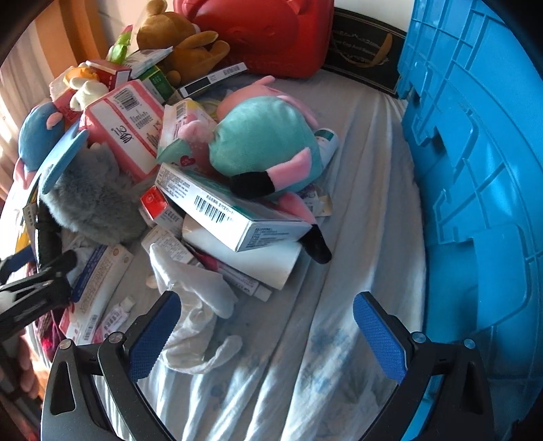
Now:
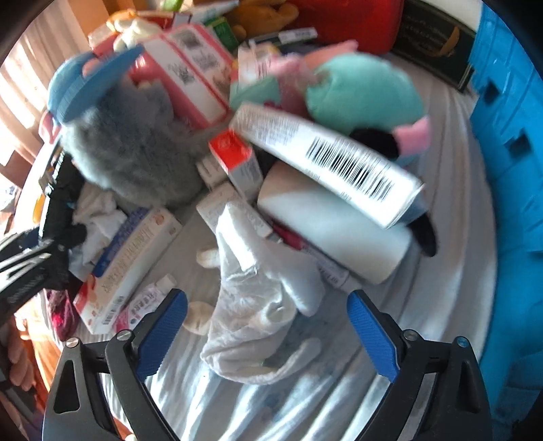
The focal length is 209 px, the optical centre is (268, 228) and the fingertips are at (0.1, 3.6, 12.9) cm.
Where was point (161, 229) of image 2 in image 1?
[117, 259]
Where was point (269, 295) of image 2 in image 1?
[194, 303]
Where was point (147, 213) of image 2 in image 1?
[106, 248]
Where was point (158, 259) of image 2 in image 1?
[119, 283]
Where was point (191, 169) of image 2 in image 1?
[135, 214]
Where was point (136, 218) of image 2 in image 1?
[99, 253]
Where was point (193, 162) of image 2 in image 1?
[136, 208]
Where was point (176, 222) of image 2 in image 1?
[129, 253]
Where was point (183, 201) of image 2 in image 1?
[132, 237]
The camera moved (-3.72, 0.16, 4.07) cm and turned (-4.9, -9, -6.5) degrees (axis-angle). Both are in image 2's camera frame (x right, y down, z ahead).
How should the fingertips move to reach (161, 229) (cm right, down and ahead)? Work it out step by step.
Same point in image 1: (117, 259)
Lens distortion: too large to triangulate
Estimated depth ≈ 13.6 cm
Right of the camera ≈ -7.7 cm
Down from the camera ≈ 0.1 cm
Offset = (right, down, depth) − fingertips = (-7.7, 0.1, 13.6) − (0.1, 3.6, 12.9) = (-7.8, -3.5, 0.7) cm
Is that point where the fingertips would close? no
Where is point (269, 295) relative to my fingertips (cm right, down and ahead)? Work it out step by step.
Same point in image 1: (194, 303)
Lens distortion: too large to triangulate
Estimated depth ≈ 10.2 cm
Right of the camera = (x − centre x) × depth / focal length = (269 − 268) × 10.2 / 209 = 0.0 cm
Down from the camera = (y − centre y) × depth / focal length = (295 − 228) × 10.2 / 209 = 3.3 cm
Offset = (right, down, depth) − fingertips = (0.0, 3.3, 10.2) − (0.1, 3.6, 12.9) = (-0.1, -0.3, -2.7) cm
Is that point where the fingertips would close? maybe
